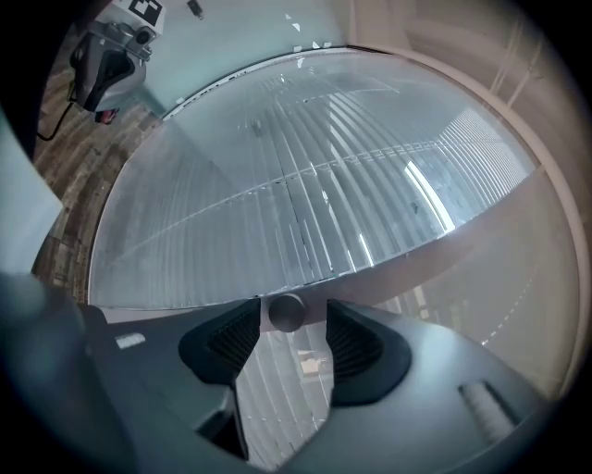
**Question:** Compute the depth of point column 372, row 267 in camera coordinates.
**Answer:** approx. 0.111 m

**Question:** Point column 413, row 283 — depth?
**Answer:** approx. 0.095 m

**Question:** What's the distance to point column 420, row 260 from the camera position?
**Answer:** approx. 0.101 m

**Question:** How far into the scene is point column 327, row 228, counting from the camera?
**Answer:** approx. 0.154 m

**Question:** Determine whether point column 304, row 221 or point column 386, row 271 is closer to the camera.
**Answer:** point column 386, row 271

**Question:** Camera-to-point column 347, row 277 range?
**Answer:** approx. 0.112 m

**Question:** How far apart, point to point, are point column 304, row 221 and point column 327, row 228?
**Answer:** approx. 0.028 m

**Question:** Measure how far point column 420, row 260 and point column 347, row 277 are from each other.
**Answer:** approx. 0.072 m

